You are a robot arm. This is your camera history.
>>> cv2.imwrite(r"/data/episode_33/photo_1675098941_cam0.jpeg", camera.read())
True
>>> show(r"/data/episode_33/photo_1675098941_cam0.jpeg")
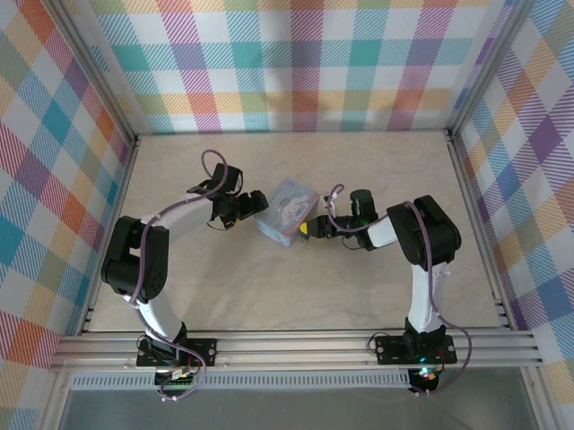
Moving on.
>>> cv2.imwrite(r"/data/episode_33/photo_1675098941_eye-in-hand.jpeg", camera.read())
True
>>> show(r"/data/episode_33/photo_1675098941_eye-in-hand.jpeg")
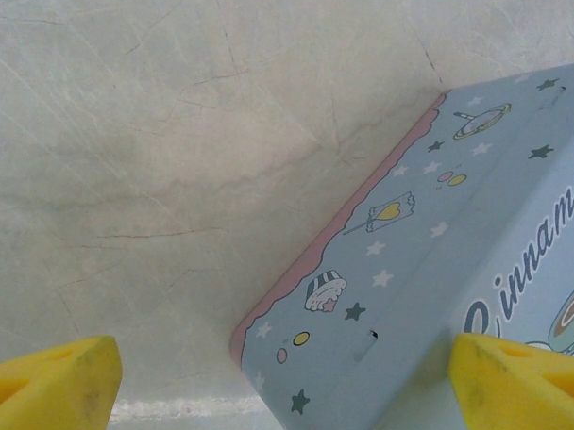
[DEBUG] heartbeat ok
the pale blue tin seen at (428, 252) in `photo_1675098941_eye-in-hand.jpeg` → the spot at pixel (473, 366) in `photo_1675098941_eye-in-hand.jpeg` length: 0.04 m.
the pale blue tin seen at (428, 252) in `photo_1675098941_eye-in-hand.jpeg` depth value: 0.11 m.
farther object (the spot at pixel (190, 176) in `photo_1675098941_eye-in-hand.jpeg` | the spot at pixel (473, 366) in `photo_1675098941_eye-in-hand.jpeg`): The spot at pixel (190, 176) in `photo_1675098941_eye-in-hand.jpeg`.
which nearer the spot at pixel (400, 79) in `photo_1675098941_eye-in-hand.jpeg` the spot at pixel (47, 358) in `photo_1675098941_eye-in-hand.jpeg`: The spot at pixel (47, 358) in `photo_1675098941_eye-in-hand.jpeg`.
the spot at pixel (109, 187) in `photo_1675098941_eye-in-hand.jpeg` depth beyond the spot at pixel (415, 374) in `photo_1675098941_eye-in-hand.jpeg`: 0.03 m.
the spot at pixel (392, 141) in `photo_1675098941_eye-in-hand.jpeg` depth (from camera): 0.17 m.
